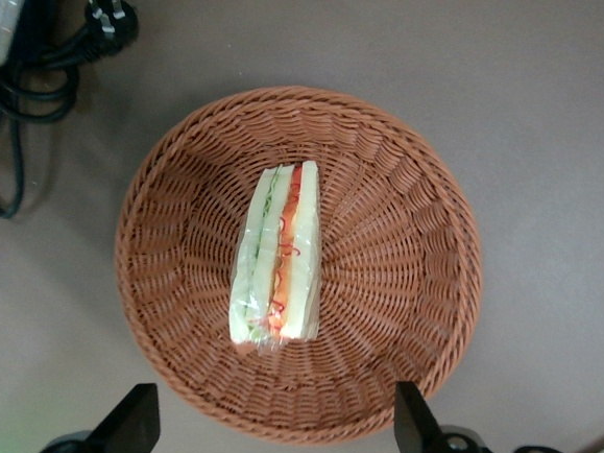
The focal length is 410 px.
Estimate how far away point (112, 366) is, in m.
0.419
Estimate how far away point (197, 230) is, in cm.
36.1
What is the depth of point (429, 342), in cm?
33.6
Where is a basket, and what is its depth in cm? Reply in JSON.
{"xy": [410, 283], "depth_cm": 35.1}
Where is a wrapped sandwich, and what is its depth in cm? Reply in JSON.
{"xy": [275, 258], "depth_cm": 27.4}
